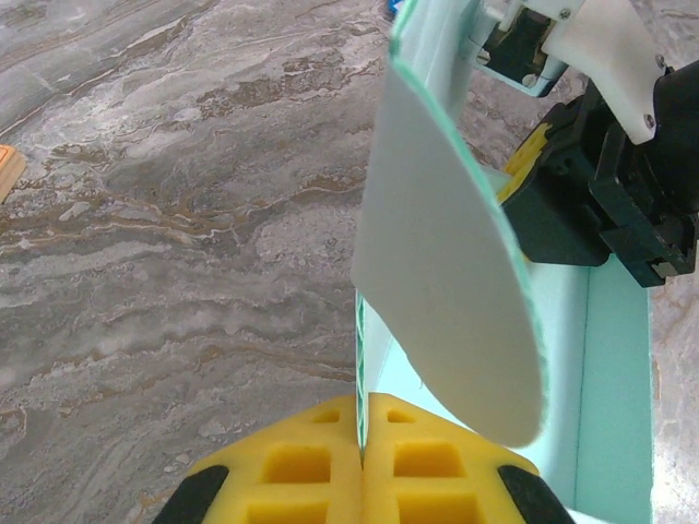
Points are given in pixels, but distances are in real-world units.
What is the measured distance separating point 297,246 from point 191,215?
6.2 centimetres

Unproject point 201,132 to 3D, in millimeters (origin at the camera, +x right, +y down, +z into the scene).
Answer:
(-98, -83, 272)

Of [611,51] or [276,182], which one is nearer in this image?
[611,51]

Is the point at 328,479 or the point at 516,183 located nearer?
the point at 328,479

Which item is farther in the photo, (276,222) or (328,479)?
(276,222)

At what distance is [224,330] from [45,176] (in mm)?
143

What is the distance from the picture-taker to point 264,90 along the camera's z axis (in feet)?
0.99

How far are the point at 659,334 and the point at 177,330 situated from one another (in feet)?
0.84

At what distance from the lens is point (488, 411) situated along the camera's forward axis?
66 millimetres

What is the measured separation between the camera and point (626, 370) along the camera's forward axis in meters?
0.19

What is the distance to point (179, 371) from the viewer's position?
196mm

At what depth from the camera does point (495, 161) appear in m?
0.29

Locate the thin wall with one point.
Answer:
[359,360]

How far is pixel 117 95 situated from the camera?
28.0cm

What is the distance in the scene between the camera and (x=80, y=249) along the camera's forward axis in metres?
0.22

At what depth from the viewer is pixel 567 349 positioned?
0.21 m

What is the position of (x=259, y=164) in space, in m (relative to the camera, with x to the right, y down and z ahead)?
(-0.059, -0.061, 0.265)

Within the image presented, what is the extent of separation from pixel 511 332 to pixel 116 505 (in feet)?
0.60
